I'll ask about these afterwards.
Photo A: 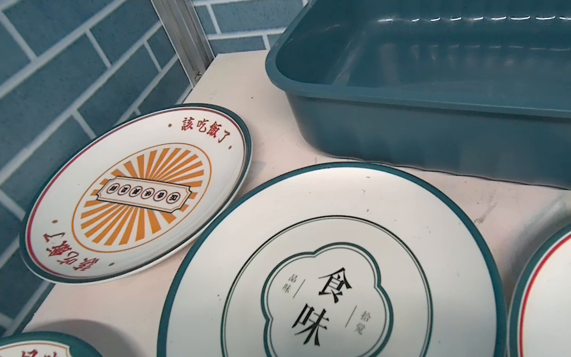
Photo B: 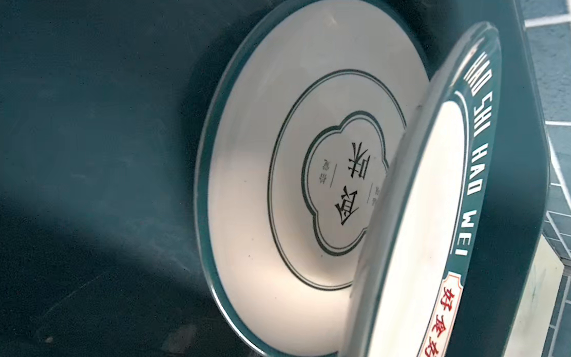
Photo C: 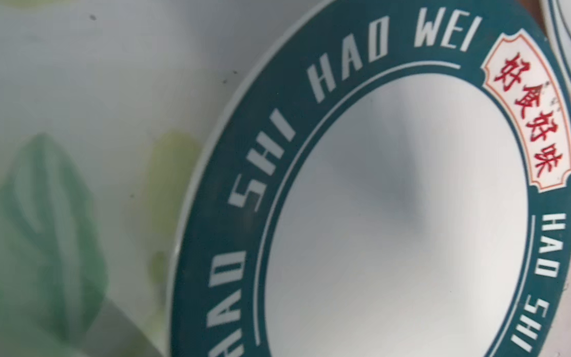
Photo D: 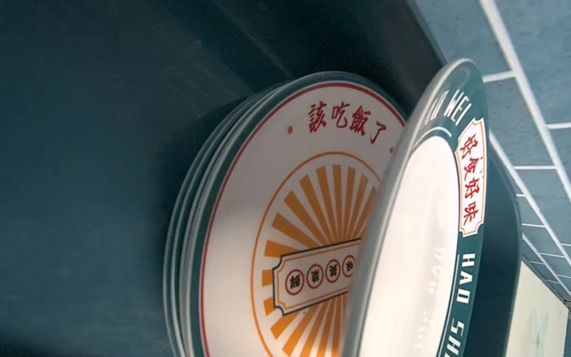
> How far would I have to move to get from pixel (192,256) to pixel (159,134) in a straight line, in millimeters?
57 mm.
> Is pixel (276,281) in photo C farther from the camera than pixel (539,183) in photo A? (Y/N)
N.
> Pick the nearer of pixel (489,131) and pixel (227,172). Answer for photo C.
Pixel (227,172).
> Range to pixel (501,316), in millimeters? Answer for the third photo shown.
153 mm.
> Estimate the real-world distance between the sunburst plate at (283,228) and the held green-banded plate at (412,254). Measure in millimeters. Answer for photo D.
61 mm.
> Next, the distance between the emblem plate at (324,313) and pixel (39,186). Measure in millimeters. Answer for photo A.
274 mm.
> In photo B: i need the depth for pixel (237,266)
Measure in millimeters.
147 mm.
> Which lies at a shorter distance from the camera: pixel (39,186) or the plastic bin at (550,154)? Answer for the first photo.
The plastic bin at (550,154).
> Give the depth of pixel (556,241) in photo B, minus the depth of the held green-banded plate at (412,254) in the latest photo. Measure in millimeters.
463 mm.
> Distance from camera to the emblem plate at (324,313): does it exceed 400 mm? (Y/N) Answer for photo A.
N.
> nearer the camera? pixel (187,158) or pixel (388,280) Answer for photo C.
Pixel (187,158).
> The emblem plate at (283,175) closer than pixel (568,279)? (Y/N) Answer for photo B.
Y.
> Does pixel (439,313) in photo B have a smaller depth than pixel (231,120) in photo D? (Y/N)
N.
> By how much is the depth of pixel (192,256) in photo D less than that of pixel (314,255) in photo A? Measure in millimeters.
90 mm.
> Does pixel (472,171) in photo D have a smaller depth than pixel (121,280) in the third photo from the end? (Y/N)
N.
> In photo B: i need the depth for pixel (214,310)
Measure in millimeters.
168 mm.
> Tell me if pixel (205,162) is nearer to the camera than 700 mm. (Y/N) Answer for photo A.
Y.
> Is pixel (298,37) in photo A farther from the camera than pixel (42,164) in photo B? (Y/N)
Y.
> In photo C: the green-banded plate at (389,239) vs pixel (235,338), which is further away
The green-banded plate at (389,239).
